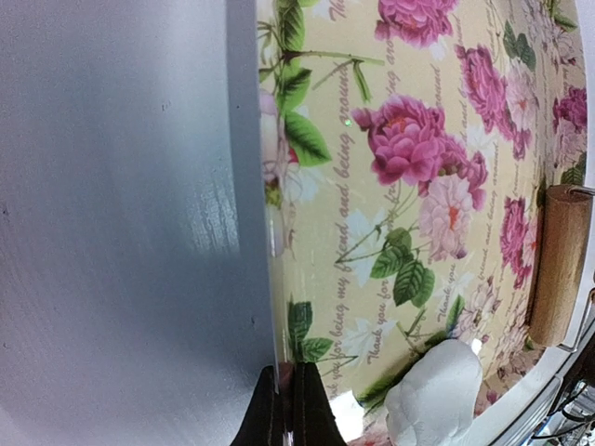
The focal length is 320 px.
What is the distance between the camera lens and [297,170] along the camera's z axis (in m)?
0.083

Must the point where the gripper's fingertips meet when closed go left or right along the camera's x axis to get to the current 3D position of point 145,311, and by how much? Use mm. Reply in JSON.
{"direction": "left", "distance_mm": 41}

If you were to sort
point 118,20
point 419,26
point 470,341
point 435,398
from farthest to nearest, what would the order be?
point 470,341 → point 435,398 → point 419,26 → point 118,20

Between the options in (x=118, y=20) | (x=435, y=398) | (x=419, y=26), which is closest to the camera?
(x=118, y=20)

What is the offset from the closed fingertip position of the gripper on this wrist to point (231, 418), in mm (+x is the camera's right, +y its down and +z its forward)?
(-22, 22, 5)

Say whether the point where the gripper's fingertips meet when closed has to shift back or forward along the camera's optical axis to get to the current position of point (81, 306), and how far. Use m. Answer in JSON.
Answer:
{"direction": "back", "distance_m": 0.021}

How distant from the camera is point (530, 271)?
14.6cm

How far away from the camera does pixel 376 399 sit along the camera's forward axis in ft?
0.380

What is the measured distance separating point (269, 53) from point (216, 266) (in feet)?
0.194

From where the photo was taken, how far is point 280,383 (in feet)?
0.292

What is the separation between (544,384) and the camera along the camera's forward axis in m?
0.267

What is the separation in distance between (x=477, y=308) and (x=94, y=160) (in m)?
0.162

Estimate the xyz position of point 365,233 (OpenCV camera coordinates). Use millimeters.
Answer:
(23, 5, 95)

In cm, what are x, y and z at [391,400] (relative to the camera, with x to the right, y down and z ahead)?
(4.3, 7.6, 11.3)

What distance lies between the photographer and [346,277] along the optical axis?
96 mm

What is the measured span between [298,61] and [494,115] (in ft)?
0.287

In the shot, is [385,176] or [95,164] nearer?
[95,164]

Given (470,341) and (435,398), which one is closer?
(435,398)

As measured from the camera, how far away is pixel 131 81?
67mm

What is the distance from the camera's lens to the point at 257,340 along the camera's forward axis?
0.095 m

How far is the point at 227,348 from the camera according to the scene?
3.63 inches

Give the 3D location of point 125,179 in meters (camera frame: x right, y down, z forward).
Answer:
(-0.041, -0.009, 0.072)

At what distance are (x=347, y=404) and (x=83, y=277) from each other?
10.4 centimetres

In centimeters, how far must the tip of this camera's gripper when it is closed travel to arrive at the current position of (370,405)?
4.9

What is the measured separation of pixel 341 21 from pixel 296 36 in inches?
0.63

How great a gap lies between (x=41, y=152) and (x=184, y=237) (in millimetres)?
45

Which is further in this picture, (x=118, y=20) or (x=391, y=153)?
(x=391, y=153)
